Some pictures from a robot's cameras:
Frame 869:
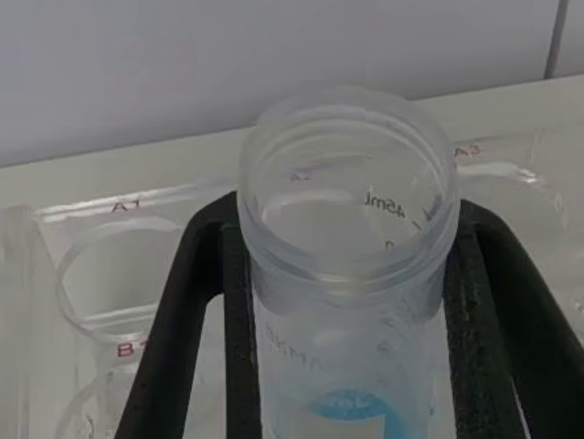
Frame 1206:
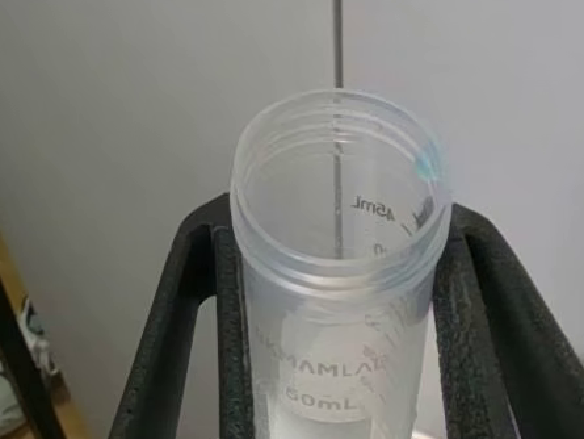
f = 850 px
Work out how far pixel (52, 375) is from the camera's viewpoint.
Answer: 136.6 cm.
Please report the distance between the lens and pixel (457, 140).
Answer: 37.9 cm.
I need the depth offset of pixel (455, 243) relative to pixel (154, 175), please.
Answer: -46.7 cm.
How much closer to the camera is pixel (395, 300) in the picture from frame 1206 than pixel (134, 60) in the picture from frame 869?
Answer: 16.7 cm.
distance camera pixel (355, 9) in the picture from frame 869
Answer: 28.4 cm.
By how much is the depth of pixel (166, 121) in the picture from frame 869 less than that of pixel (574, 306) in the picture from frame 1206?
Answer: 8.6 cm.
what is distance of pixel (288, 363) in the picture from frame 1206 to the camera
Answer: 12.7 cm.
